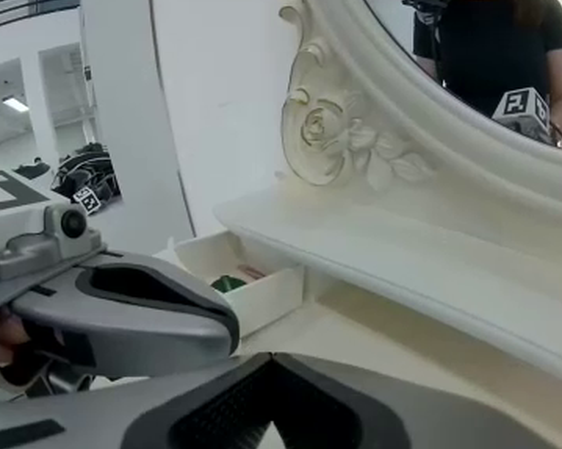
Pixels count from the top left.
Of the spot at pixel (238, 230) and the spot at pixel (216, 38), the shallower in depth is the spot at pixel (238, 230).
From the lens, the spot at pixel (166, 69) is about 0.716 m away.
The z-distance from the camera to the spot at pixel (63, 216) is 0.109 m.
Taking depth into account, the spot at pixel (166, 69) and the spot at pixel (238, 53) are 0.497 m apart.
